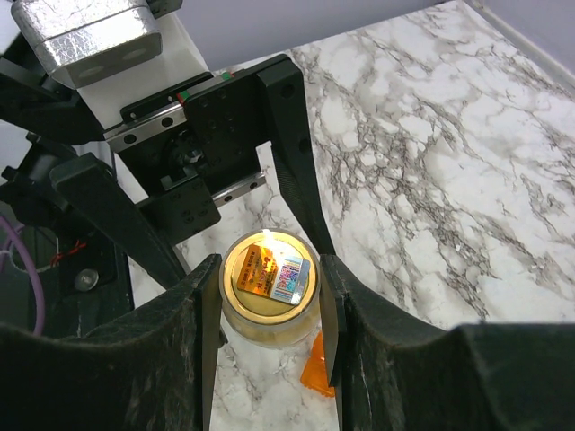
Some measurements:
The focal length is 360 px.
From the camera, how far is pixel [555, 272]?
Answer: ~406 millimeters
Measure pixel [499, 215] to pixel [163, 256], straight line.
Answer: ~427 millimeters
What is the distance between the camera and pixel [22, 51]?
Answer: ~232 millimeters
Not the pixel distance, the real one: how far is pixel [238, 233] from pixel [555, 272]?
Answer: ~384 millimeters
Distance of pixel [101, 300] from the lens?
Answer: ~433 millimeters
How far back from the lens is pixel [238, 233]?
Answer: ~466 millimeters
Estimate the distance from the camera to pixel [163, 256].
Answer: ~183 millimeters
What's the z-distance of pixel [499, 215] from the camera?
Answer: ~448 millimeters
